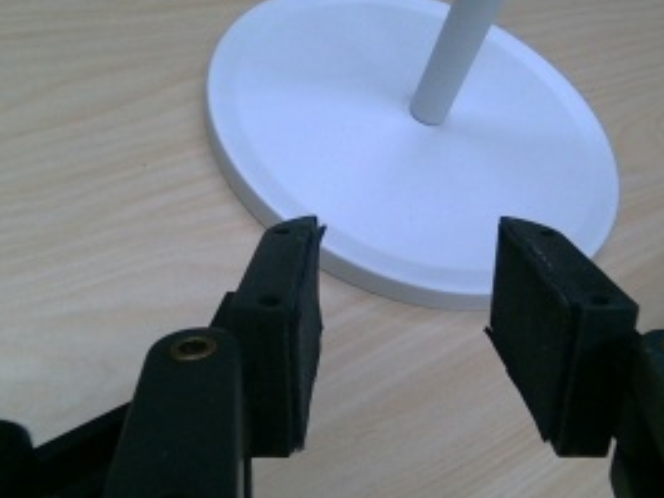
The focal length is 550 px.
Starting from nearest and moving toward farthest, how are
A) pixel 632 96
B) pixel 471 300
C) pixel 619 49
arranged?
pixel 471 300, pixel 632 96, pixel 619 49

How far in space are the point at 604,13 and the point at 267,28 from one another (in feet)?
0.899

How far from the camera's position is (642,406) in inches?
2.72

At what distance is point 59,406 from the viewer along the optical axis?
170 mm

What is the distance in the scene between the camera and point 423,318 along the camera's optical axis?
21.4cm

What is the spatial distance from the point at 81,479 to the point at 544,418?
0.068m

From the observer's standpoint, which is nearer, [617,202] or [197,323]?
[197,323]

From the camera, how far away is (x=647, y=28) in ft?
1.324

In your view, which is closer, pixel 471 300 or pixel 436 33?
pixel 471 300

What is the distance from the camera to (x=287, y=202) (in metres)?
0.218

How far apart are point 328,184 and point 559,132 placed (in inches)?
5.51

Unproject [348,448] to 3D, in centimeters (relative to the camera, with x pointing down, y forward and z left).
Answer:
(6.6, 17.9, -0.6)

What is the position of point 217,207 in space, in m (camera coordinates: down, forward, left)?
(-0.017, 0.224, 0.045)

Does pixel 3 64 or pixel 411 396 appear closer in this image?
pixel 411 396

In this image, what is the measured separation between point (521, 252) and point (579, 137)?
223mm

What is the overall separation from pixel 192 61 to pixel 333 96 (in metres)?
0.071

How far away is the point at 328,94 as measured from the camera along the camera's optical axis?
0.860ft

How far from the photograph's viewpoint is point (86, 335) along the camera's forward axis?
0.604ft

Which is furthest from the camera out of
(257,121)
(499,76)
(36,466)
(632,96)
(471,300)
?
(632,96)

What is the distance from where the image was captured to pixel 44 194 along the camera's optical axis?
21.2 cm

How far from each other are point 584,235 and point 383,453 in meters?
0.140

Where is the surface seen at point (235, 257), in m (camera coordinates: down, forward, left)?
(0.003, 0.212, 0.037)

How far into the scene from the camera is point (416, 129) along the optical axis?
26.2 cm
